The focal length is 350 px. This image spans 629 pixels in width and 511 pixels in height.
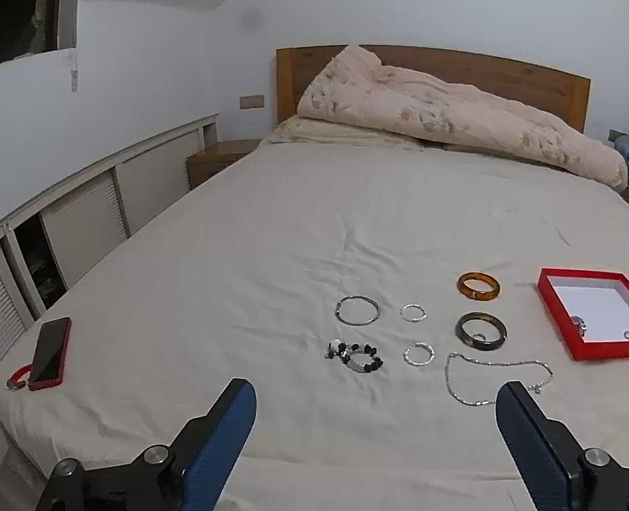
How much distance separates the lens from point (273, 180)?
1153mm

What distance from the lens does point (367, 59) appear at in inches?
65.87

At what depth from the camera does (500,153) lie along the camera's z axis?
1395 mm

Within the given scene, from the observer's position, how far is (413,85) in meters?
1.595

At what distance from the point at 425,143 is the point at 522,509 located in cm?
157.0

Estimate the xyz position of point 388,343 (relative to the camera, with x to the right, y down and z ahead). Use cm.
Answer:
(10.1, 12.1, 46.4)

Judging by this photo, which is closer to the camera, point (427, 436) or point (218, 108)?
point (427, 436)

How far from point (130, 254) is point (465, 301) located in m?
0.739

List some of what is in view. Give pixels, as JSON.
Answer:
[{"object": "dark tortoiseshell bangle", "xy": [482, 330]}, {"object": "red case", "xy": [51, 353]}, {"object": "black-and-white beaded bracelet", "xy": [355, 351]}, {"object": "amber resin bangle", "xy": [477, 286]}, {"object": "thin silver bangle", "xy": [358, 310]}, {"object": "silver chain necklace", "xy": [492, 364]}]

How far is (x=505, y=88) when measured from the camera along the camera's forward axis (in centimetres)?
158.9

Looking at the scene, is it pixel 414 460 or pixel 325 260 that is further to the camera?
pixel 325 260

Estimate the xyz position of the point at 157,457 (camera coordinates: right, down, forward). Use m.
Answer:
(-0.041, 0.048, 0.070)

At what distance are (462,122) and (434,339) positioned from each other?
1263 mm

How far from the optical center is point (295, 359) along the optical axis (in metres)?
0.451

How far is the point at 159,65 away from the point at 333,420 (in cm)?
184.2

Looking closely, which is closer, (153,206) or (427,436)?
(427,436)

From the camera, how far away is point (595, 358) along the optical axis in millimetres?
377

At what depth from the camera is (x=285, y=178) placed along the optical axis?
1148 millimetres
